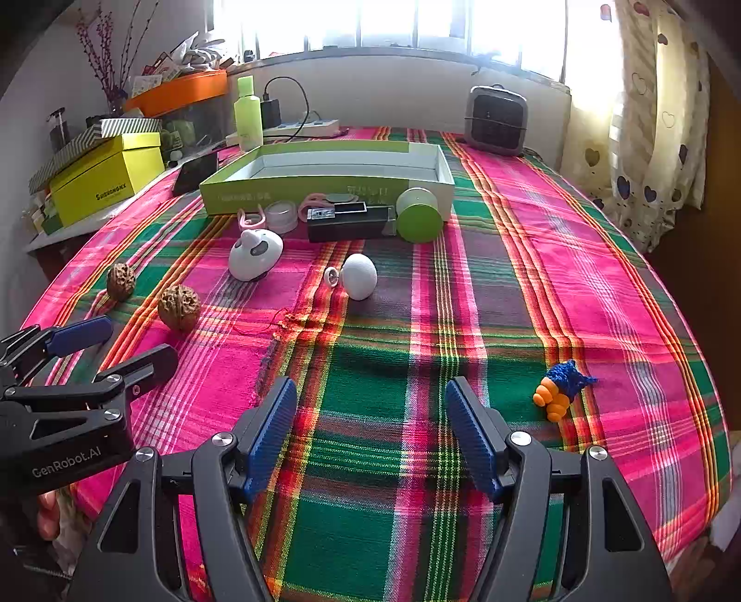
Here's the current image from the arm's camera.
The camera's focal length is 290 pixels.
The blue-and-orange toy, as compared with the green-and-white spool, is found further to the right in the image.
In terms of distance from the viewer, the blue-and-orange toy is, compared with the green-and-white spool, closer.
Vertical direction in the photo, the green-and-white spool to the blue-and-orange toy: down.
